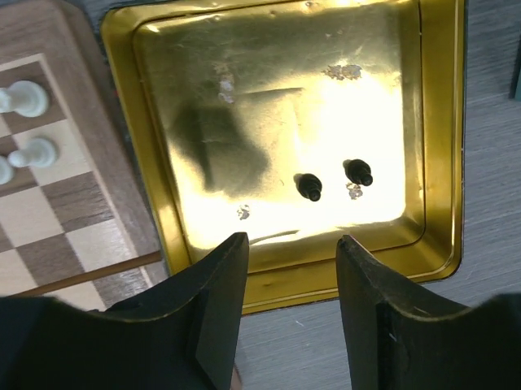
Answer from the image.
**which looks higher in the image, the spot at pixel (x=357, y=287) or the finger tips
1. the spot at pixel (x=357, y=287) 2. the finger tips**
2

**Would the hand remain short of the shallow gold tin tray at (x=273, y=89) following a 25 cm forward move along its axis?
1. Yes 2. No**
2

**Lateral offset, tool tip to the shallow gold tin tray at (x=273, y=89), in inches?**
Left: 0.4 in

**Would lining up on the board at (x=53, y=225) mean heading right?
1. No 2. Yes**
1

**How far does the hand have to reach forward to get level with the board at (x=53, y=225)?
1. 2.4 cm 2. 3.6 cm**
2

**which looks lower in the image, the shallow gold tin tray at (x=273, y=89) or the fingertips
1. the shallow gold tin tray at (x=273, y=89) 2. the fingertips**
2

